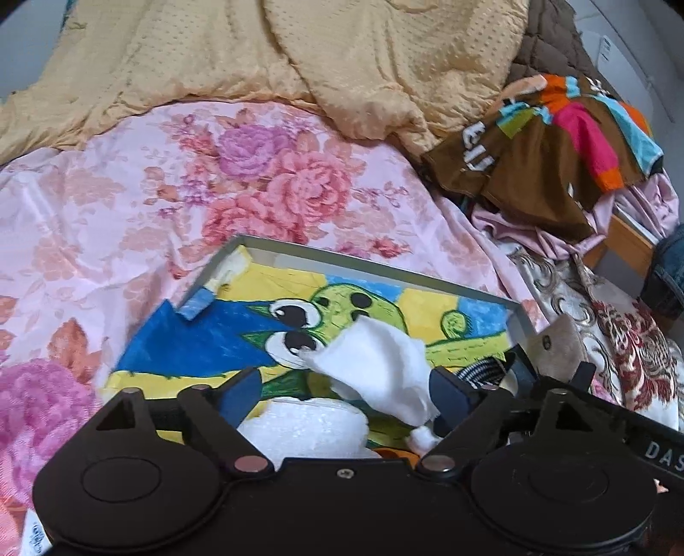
1. What's the camera depth reading for the pink floral sheet @ [128, 205]? Give it in centimeters. It may not be in the frame, in which case answer not visible.
33.2 cm
2. Give the 3D distance separating point [443, 326] and point [417, 145]. Give it in centimeters.
35.2 cm
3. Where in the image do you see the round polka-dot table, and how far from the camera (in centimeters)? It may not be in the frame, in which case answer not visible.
not visible
4. Find the brown multicoloured garment and give the pixel. It may not be in the frame, in which case answer not visible.
[539, 150]
5. Point to a white sock. It may not be in the frame, in which case answer not visible.
[376, 372]
6. Give the pixel coordinates of a yellow quilt. It may not be in the frame, in which case answer not visible.
[257, 56]
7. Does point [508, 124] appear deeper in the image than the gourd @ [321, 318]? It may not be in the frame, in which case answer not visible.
not visible
